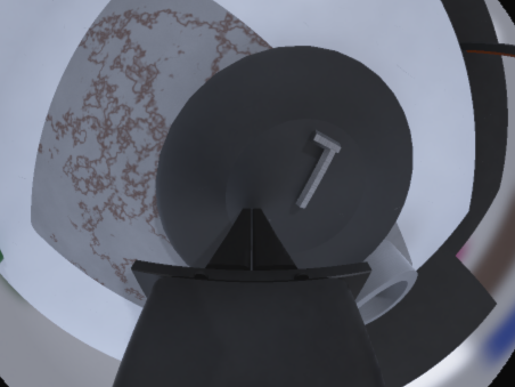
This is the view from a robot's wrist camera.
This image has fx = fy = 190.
What vertical jog, in the tool frame, puts the fingertips in line with the plate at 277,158? Tell me briefly.
Answer: Should be 34 mm up.
What vertical jog, in the tool frame, puts the fingertips in line with the roll of tape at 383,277? Tell me briefly.
Answer: Should be 56 mm down.
What vertical jog, in the tool frame, puts the fingertips in line with the hex key? Tell me briefly.
Answer: Should be 32 mm up.
What vertical jog, in the tool frame, puts the fingertips in line with the point at 358,32? Tell me briefly.
Answer: Should be 122 mm up.
What vertical jog, in the tool frame, puts the fingertips in line with the point at 303,40? Tell me briefly.
Answer: Should be 106 mm up.
What vertical jog, in the tool frame, puts the fingertips in line with the point at 271,3? Tell me briefly.
Answer: Should be 129 mm up.
Please report the distance between the lens and the hex key. Answer in a sentence.
Answer: The depth is 110 mm.
